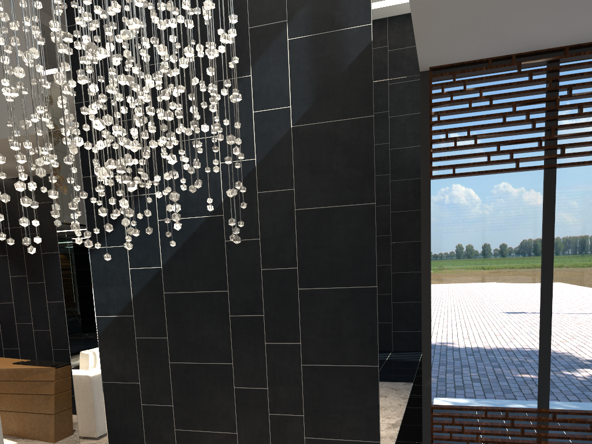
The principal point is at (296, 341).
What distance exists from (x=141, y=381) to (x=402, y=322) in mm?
2159

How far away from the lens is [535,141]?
9.68 feet

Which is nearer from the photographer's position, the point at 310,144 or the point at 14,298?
the point at 310,144

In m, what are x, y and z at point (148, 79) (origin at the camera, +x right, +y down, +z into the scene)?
(-0.70, -1.26, 2.39)

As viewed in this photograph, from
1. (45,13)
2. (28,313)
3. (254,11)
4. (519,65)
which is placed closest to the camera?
(519,65)

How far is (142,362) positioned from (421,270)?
2311 mm

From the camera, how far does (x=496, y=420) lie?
3.23 metres

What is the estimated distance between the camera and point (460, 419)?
3.40 metres

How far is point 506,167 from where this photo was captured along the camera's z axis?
10.1ft

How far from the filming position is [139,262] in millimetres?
3945

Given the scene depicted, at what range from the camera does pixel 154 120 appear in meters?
3.73

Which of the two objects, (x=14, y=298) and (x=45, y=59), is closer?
(x=45, y=59)

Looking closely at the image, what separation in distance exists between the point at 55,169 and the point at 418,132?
287 cm

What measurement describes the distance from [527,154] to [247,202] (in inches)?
73.1

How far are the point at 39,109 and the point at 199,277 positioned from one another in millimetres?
1769

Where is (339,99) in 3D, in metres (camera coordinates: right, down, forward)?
(0.29, -1.61, 3.32)

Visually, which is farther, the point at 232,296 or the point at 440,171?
the point at 232,296

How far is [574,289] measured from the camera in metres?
3.08

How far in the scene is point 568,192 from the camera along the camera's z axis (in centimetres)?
301

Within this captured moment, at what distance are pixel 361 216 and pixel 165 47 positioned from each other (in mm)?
1683

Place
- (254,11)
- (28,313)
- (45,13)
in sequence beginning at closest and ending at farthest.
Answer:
(254,11), (45,13), (28,313)

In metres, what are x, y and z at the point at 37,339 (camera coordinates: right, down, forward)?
(-3.10, -0.03, 5.98)

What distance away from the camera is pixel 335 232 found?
136 inches
